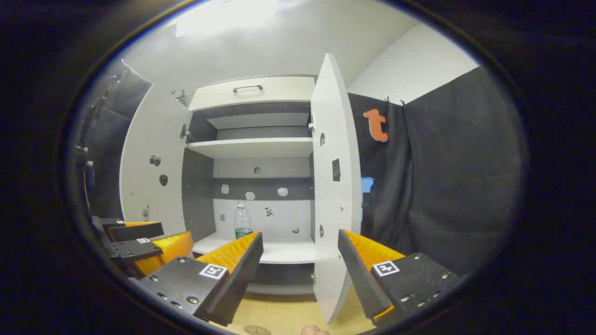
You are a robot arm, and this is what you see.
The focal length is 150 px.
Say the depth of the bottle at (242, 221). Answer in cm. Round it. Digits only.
44
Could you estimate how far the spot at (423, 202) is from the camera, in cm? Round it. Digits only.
72
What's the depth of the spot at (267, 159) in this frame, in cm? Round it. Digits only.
69
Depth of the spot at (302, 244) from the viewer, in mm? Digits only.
603
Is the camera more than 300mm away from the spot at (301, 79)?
Yes
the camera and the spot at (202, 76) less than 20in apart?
No
